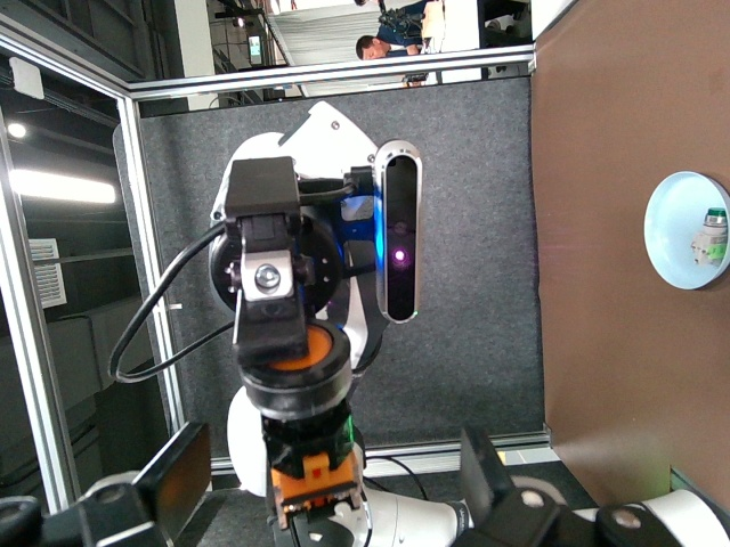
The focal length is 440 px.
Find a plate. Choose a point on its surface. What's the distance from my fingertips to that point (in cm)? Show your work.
Where the fingertips would meet: pixel (338, 436), depth ≈ 16.4 cm
Plate: pixel (680, 202), depth ≈ 70.6 cm
Forward = object depth - fingertip depth = 70.6 - 16.4 = 54.2 cm
Right of the fingertips ≈ 51.6 cm
Down from the fingertips ≈ -17.8 cm
Distance = sqrt(forward^2 + right^2 + down^2) = sqrt(54.2^2 + 51.6^2 + (-17.8)^2) = 76.9 cm
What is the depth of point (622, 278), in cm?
91.6
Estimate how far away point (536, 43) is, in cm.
123.3
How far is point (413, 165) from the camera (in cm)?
20.1
